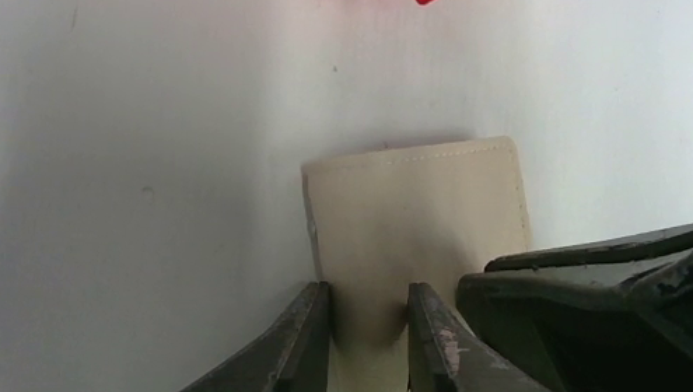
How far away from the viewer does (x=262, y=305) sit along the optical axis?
144 mm

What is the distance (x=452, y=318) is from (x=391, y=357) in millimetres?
44

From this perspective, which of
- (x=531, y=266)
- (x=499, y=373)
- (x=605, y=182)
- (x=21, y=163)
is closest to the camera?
(x=499, y=373)

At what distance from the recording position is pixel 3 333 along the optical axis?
0.114 metres

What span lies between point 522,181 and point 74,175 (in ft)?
0.450

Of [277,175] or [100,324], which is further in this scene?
[277,175]

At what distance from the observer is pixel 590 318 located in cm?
10.2

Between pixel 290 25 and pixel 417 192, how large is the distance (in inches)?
2.11

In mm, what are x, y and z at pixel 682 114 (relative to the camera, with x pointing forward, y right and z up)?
(267, 152, 37)

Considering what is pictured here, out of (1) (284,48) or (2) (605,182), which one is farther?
(2) (605,182)

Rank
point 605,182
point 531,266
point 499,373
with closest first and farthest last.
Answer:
point 499,373 → point 531,266 → point 605,182

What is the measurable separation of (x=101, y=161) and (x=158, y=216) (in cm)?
1.6

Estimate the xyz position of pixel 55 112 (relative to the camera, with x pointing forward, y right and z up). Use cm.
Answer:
(12.3, -5.8, 1.6)

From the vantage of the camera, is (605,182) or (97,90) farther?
(605,182)

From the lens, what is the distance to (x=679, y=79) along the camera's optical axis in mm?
268

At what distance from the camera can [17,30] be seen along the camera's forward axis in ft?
0.397

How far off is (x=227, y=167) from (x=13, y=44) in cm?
4.8

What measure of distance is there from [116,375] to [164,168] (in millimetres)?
44

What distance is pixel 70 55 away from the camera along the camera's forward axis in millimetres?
126

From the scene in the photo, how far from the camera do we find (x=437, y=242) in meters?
0.160

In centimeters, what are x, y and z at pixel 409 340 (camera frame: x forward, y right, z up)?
(15.2, 1.6, -3.7)

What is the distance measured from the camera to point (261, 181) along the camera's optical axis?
0.147 metres

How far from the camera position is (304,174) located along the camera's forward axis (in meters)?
0.154
